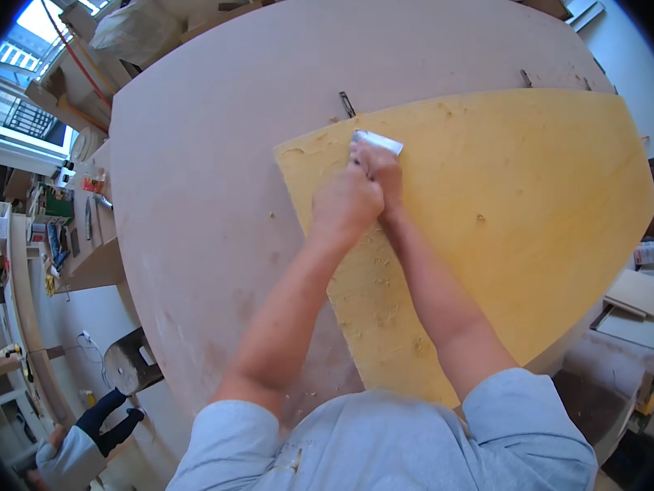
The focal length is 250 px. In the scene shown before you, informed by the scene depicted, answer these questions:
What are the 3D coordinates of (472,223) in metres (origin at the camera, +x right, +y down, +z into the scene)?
(0.301, -0.048, 0.455)

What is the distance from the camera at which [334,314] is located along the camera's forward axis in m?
0.462

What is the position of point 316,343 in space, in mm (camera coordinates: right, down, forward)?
(-21, 196, 477)

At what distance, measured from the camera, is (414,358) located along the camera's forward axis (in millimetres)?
459

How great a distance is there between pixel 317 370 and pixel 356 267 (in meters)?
0.231

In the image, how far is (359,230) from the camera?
1.041 feet

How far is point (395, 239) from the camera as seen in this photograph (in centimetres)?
38.1

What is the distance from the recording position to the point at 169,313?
47.4 cm

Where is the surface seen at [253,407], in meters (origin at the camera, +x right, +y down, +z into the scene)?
(-0.080, 0.176, 0.224)

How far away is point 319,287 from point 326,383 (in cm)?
29.4

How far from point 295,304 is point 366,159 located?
251 millimetres

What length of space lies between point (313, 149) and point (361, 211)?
0.211 metres

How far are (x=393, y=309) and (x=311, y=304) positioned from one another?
226 millimetres

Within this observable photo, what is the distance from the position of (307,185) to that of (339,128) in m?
0.135

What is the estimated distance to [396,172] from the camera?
1.281 feet

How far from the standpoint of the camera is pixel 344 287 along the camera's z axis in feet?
1.504

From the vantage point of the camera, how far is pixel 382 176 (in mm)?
378

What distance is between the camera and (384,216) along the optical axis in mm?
390
